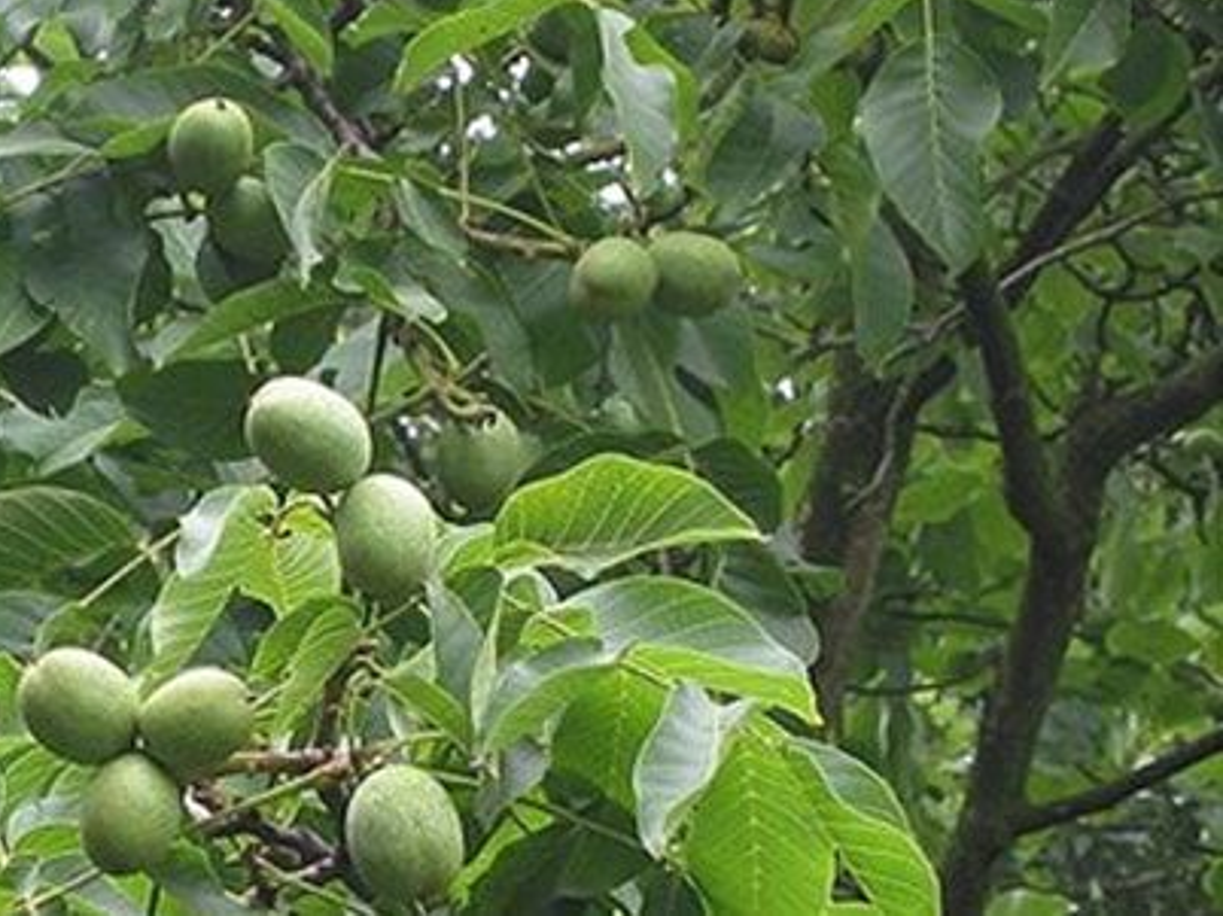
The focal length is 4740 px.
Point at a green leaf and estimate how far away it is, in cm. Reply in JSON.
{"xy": [619, 512], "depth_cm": 178.5}
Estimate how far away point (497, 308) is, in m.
2.258
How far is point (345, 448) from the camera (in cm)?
183.8
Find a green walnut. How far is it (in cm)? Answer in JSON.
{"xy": [403, 835], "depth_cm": 168.8}
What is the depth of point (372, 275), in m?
2.162
